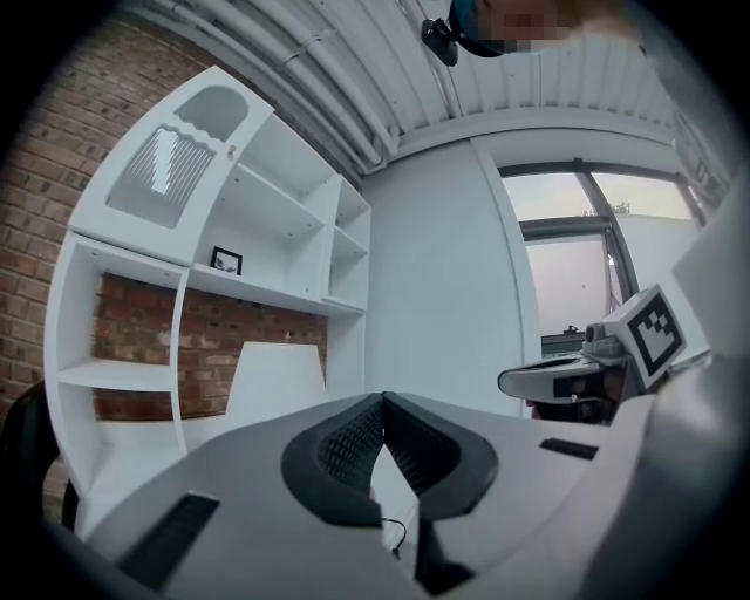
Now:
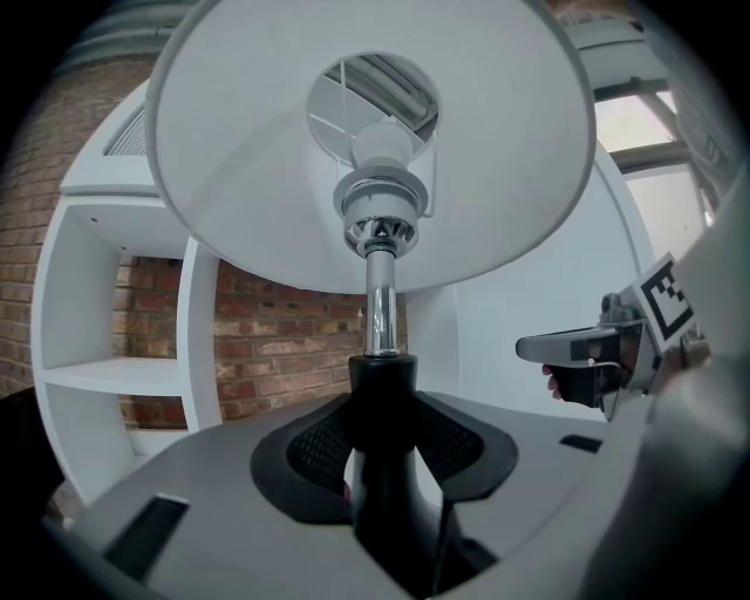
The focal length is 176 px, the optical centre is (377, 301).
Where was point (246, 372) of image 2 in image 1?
[194, 377]
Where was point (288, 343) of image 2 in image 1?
[228, 357]
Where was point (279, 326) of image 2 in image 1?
[221, 342]
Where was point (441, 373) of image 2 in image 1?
[349, 389]
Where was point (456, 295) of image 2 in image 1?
[364, 329]
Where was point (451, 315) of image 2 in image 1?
[359, 344]
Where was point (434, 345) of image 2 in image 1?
[345, 365]
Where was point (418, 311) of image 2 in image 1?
[336, 337]
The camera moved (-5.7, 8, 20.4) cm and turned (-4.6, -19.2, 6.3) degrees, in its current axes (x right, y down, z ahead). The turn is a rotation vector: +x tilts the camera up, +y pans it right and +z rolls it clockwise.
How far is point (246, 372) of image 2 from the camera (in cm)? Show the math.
Match in image 1: (194, 377)
Lens distortion: too large to triangulate
Estimated depth ≈ 41.2 cm
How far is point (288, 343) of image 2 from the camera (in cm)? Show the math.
Match in image 1: (228, 357)
Lens distortion: too large to triangulate
Estimated depth ≈ 50.4 cm
